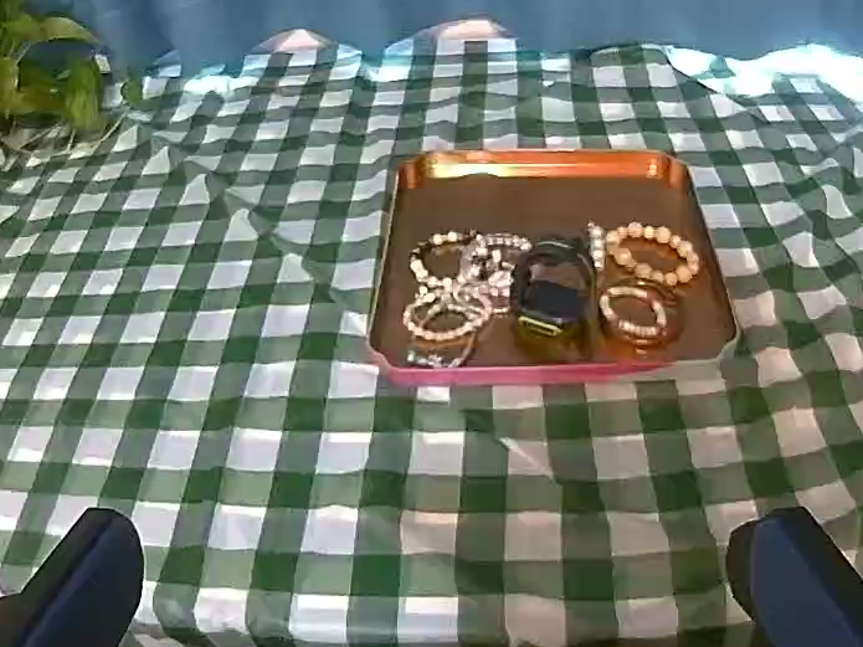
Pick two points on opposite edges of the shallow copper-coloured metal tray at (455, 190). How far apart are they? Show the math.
Physical size: about 25.8 cm
Edge pixels: (380, 269), (716, 262)
Size in pixels = sqrt((716 - 380)^2 + (269 - 262)^2) = 336 px
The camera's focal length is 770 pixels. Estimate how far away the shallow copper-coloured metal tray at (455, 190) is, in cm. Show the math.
Distance = focal length * physical size / size in pixels = 770 * 25.8 / 336 = 59.1 cm
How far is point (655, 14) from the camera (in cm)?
75.0
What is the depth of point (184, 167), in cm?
71.4
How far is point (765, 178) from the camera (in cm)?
63.3
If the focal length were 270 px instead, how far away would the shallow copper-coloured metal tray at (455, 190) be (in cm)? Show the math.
Distance = focal length * physical size / size in pixels = 270 * 25.8 / 336 = 20.7 cm
